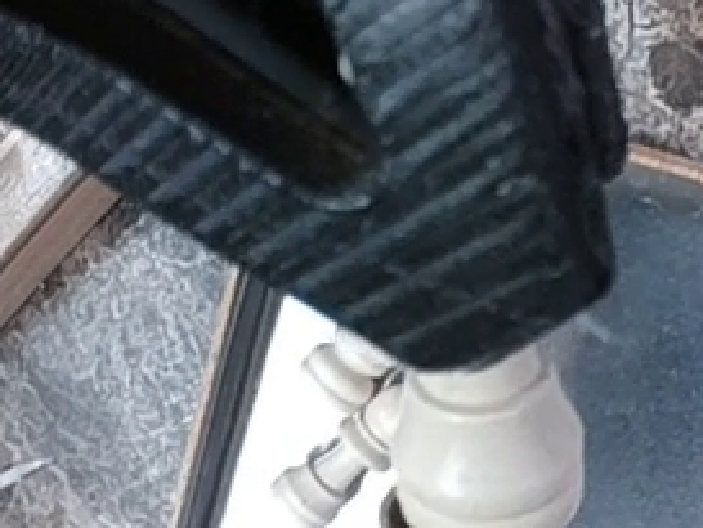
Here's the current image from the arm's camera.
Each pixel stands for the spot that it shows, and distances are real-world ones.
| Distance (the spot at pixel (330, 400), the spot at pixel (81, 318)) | 7.6 centimetres |
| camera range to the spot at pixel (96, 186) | 20.2 centimetres |
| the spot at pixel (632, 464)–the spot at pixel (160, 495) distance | 11.5 centimetres |
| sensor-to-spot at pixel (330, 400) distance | 18.6 centimetres |
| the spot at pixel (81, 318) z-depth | 22.2 centimetres |
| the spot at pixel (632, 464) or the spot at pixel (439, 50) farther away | The spot at pixel (632, 464) |
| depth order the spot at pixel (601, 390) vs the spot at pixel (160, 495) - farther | The spot at pixel (160, 495) |
